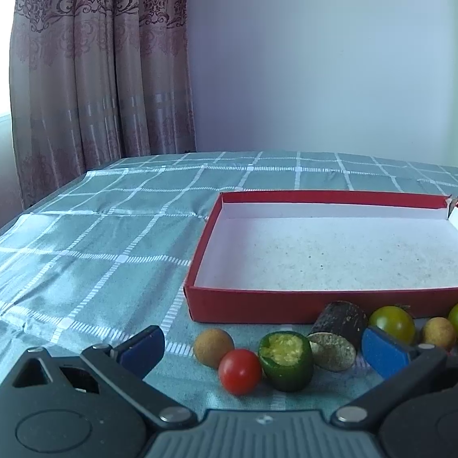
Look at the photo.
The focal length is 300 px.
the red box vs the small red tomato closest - The small red tomato
